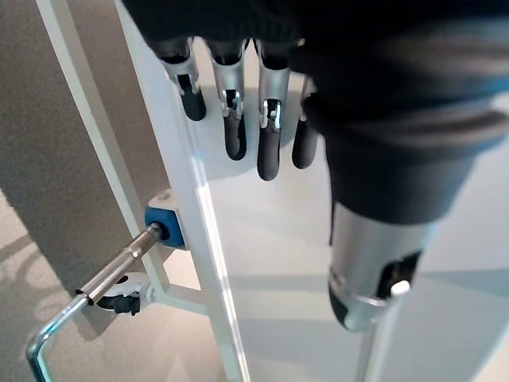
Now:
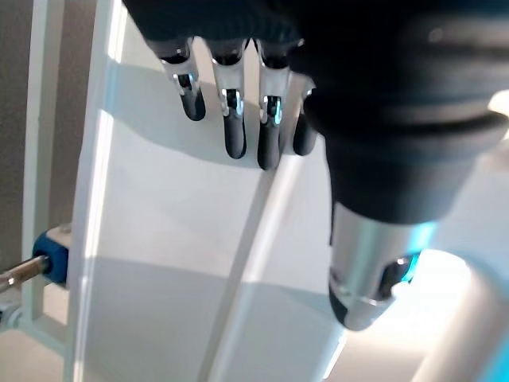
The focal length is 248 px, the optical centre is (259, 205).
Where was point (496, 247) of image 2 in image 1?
out of view
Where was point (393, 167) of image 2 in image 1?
on the gripper
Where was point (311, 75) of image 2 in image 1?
on the gripper
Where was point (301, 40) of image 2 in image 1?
on the gripper
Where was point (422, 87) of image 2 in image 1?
on the gripper
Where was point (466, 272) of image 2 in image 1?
out of view
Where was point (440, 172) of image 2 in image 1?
on the gripper
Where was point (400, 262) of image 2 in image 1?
on the gripper
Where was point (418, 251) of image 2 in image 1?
on the gripper
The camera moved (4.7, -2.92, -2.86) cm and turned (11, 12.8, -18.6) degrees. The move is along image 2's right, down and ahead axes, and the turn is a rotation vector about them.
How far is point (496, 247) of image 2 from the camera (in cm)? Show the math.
Same point in image 1: out of view, so can't triangulate
Estimated depth ≈ 16.1 cm
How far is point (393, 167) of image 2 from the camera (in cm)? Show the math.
Same point in image 1: it moves with the camera, so can't triangulate
Estimated depth ≈ 5.4 cm
